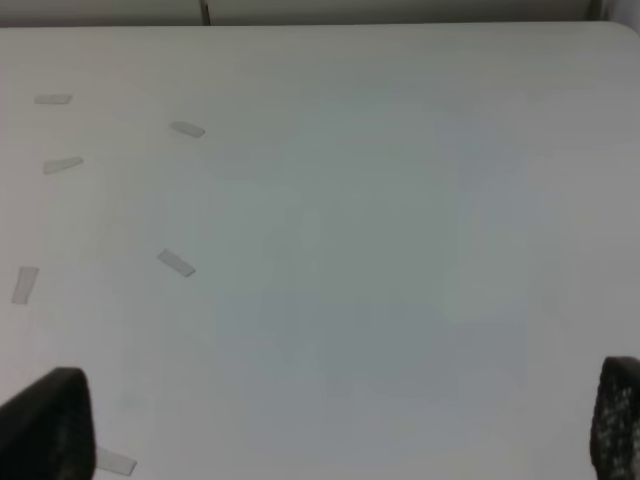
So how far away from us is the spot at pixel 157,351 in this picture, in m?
About 0.408 meters.
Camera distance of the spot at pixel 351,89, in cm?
About 59.6 centimeters.
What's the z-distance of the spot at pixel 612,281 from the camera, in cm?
About 44.2 centimeters.
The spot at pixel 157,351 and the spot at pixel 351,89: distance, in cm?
About 30.8 centimeters.
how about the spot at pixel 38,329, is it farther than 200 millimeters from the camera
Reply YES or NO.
YES.
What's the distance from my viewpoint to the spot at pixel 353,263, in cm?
About 45.5 centimeters.
